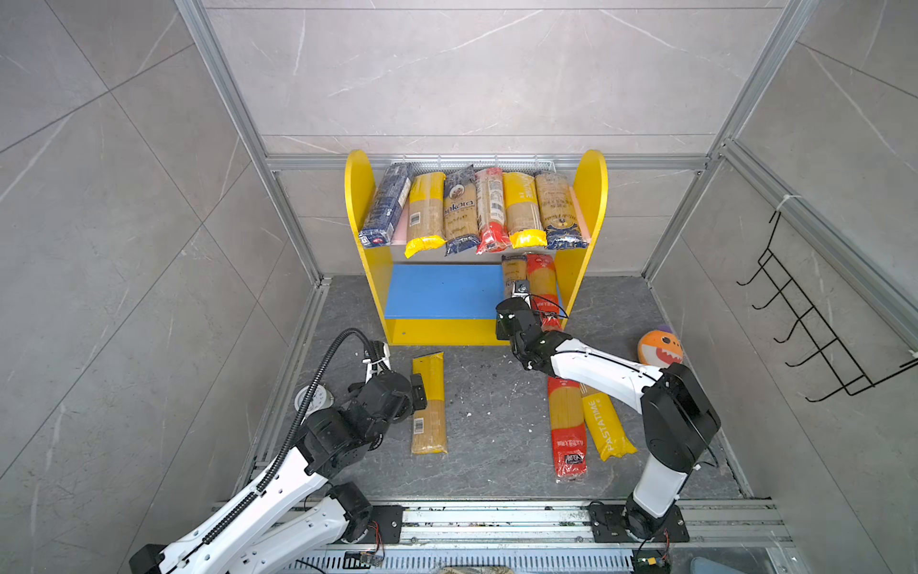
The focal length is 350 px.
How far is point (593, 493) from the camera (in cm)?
79.7
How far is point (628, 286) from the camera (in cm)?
121.3
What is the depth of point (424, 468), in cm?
83.0
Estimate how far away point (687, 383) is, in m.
0.493
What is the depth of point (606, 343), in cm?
106.0
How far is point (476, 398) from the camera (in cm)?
94.2
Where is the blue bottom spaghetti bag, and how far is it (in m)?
(563, 229), 0.701 m
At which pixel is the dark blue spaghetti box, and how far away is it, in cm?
(386, 198), 75.1 cm
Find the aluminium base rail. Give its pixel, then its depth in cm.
(540, 530), 74.3 cm
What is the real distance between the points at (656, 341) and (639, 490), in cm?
44.4
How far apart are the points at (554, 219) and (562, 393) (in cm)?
45.5
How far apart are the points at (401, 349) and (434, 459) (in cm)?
33.4
